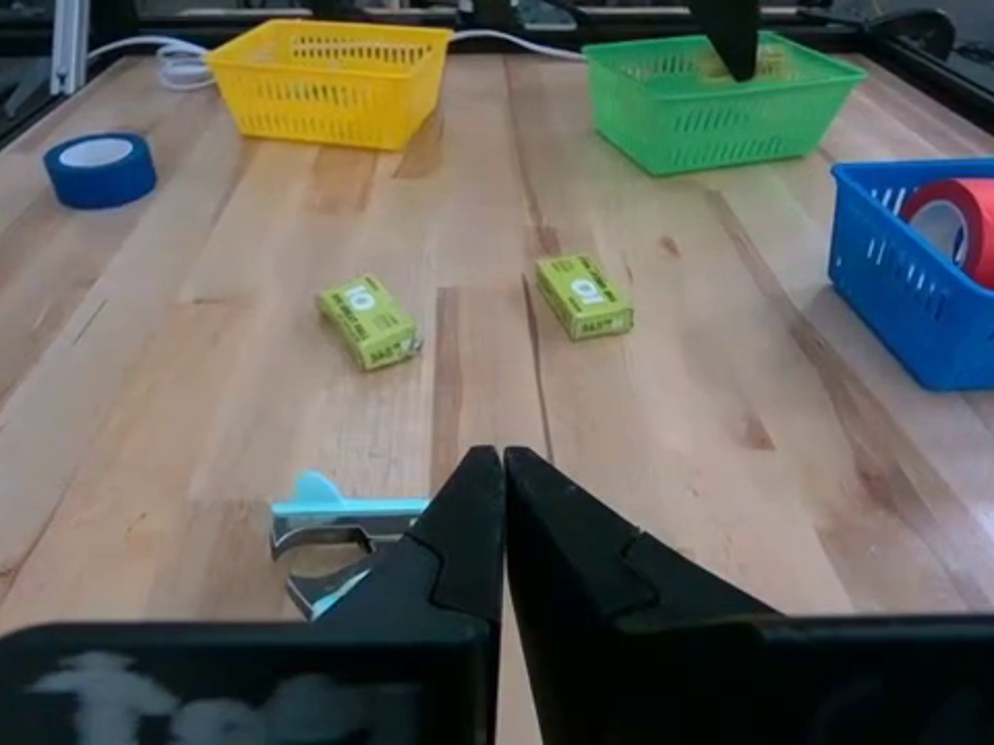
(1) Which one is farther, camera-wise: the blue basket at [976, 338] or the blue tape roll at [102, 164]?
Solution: the blue tape roll
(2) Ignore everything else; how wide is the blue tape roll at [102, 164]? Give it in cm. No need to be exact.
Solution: 6 centimeters
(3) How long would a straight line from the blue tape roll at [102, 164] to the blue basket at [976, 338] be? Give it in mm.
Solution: 447 millimeters
